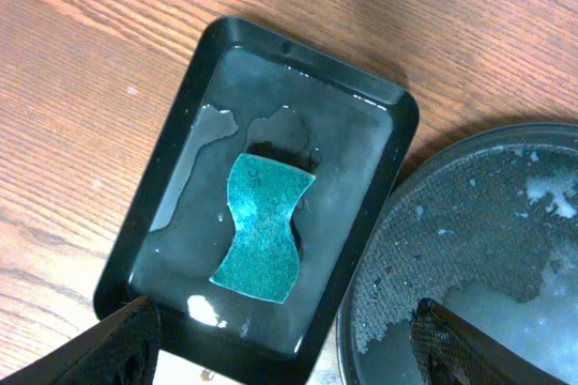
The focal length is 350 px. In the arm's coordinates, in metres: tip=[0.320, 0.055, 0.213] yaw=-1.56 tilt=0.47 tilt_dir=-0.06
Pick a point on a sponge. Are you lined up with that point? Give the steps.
Sponge: at (263, 229)
Where the gripper would land: (276, 236)
Offset right in the picture ≈ -0.010 m
Offset up in the picture ≈ 0.006 m
Picture right, in the arm's axes = (cos(yaw), sin(yaw)) = (cos(-1.56), sin(-1.56)) = (0.011, -1.000)
Picture up, in the arm's axes = (-sin(yaw), cos(yaw)) = (1.000, 0.011)
Move = offset right * picture right + offset up * picture up = -0.010 * (0.011, -1.000) + 0.006 * (1.000, 0.011) = (0.006, 0.010) m
Goal = tip + move = (0.320, 0.055) + (0.006, 0.010) = (0.326, 0.065) m
Length of the move = sqrt(0.006^2 + 0.010^2) = 0.012 m
Lined up (within 0.02 m)? 0.012 < 0.02, so yes
